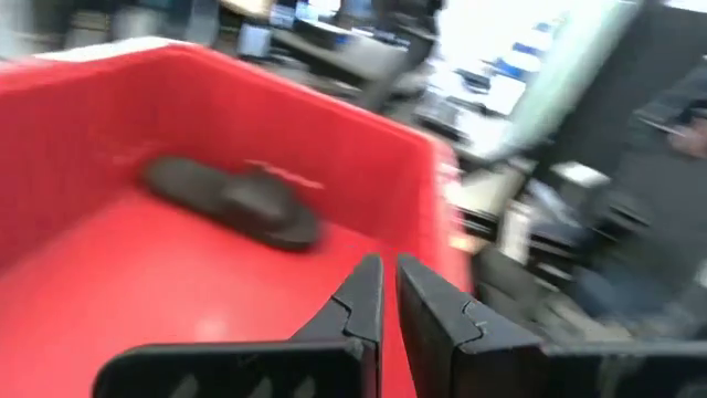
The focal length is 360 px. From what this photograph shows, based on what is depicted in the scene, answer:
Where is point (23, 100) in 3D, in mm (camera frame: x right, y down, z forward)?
(-327, -101, 348)

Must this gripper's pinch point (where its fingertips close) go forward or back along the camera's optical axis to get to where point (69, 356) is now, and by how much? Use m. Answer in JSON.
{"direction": "forward", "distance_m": 0.215}

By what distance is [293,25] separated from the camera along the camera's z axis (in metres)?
1.07

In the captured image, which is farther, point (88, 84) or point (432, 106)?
point (432, 106)

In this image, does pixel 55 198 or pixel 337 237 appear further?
pixel 337 237

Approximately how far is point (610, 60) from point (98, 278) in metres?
0.79

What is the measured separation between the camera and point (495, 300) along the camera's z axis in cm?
50.5

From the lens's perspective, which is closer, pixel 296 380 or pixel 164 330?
pixel 296 380

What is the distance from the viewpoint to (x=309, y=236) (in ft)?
1.78

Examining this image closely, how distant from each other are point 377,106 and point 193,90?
1.122 feet

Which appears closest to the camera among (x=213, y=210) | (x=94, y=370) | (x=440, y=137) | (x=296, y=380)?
(x=296, y=380)

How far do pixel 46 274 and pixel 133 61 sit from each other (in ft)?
0.92

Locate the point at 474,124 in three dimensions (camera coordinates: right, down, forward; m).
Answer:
(0.396, -0.261, 1.195)

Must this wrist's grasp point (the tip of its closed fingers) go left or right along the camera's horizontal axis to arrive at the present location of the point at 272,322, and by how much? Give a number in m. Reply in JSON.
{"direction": "left", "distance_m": 0.110}

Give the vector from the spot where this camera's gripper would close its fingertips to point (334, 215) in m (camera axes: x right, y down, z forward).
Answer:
(-0.048, 0.002, 0.503)

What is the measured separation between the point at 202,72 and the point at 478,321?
54.3 cm

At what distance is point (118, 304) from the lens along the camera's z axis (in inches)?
14.92

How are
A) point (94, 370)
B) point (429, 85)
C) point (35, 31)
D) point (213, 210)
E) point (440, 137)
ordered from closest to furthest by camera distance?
point (94, 370) → point (213, 210) → point (440, 137) → point (429, 85) → point (35, 31)

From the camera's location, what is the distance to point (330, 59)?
40.16 inches

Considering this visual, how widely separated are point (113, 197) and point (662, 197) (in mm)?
1978

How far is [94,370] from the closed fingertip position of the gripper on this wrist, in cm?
35.5

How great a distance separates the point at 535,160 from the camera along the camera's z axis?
0.66 meters

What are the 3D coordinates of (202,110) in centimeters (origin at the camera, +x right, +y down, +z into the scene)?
(-23.0, -13.9, 53.4)

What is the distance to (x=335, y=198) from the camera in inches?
23.42

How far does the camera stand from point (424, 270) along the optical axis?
91 millimetres

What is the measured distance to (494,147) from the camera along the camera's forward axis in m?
1.06

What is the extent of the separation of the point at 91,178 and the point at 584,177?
1.75 metres
